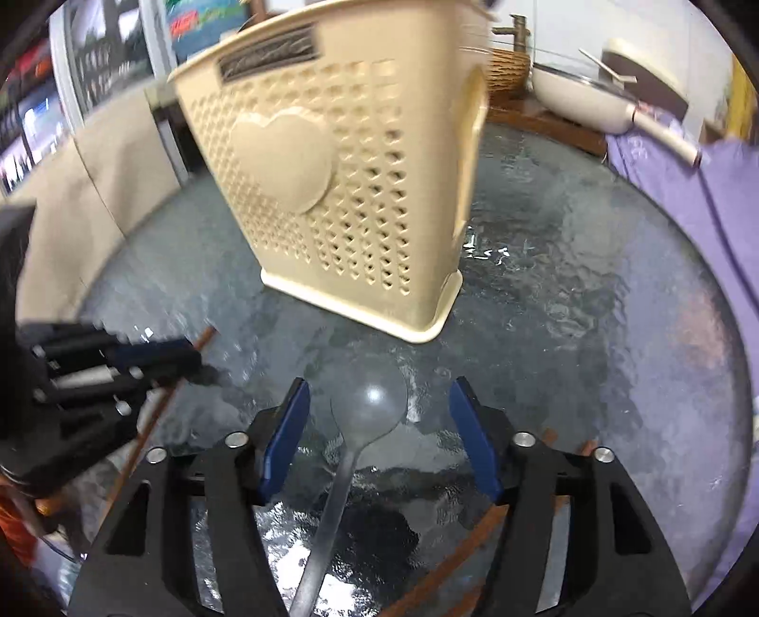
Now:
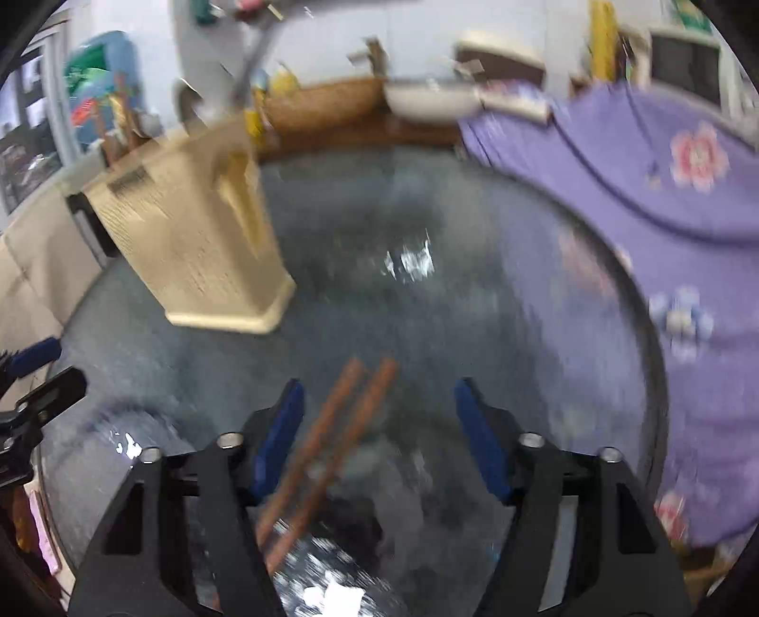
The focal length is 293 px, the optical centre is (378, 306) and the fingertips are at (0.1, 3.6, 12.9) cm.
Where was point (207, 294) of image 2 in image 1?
[343, 266]
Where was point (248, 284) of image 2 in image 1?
[433, 275]
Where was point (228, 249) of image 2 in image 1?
[435, 218]
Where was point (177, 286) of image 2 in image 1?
[296, 243]
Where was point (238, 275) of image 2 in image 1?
[428, 261]
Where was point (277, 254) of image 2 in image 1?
[461, 238]
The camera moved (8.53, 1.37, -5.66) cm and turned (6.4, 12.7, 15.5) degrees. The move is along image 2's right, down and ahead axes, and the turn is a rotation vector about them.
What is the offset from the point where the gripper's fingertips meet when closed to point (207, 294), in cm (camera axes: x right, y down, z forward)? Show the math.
Match in image 1: (343, 266)
Lens distortion: too large to triangulate
Depth by eye ≈ 19.7 cm
Right of the camera ≈ -13.2 cm
Down from the camera ≈ -0.9 cm
From the fingertips = (right, down, depth) - fingertips = (-13.2, -0.9, 19.7) - (0.1, 3.6, 12.9) = (-13.3, -4.5, 6.8) cm
If I closed now, would that point be between the fingertips? no
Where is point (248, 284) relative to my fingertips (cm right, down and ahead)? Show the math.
Match in image 1: (433, 275)
Lens distortion: too large to triangulate
Depth by eye ≈ 19.2 cm
Right of the camera ≈ -9.2 cm
Down from the camera ≈ -1.6 cm
From the fingertips = (right, down, depth) - fingertips = (-9.2, -1.6, 19.2) - (0.1, 3.6, 12.9) = (-9.3, -5.2, 6.3) cm
If I closed now, would that point be between the fingertips? no
